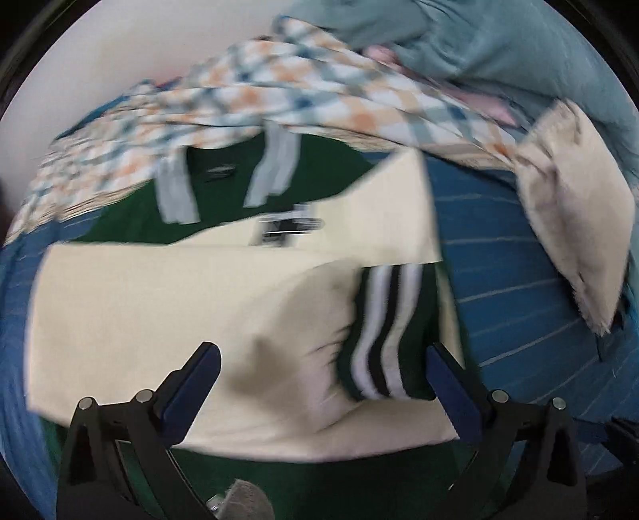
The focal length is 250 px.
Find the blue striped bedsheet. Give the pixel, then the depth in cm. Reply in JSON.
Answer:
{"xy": [511, 303], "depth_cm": 22.3}

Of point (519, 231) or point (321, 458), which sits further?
point (519, 231)

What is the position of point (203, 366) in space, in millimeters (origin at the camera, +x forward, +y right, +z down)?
(88, -49, 40)

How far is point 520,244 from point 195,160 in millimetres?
486

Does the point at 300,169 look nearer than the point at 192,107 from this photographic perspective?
Yes

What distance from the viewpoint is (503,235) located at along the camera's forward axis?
0.868 feet

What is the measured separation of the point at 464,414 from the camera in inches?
2.56

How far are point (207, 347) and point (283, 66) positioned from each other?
52.2 cm

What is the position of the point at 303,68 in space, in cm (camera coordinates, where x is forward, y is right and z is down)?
(36.3, -3.5, -39.6)

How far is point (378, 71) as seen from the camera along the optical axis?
35.7 cm

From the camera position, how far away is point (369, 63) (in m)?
0.36

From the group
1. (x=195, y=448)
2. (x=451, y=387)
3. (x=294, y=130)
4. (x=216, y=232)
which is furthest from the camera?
(x=294, y=130)

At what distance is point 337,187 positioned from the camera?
0.909 ft

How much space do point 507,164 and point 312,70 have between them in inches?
15.63

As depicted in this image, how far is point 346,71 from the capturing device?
0.36m

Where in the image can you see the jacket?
[167,303]

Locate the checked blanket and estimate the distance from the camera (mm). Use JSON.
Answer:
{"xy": [255, 83], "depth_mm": 372}

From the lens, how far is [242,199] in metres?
0.27

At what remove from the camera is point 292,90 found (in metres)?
0.35

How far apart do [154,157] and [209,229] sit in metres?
0.26

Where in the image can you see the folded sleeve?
[279, 320]
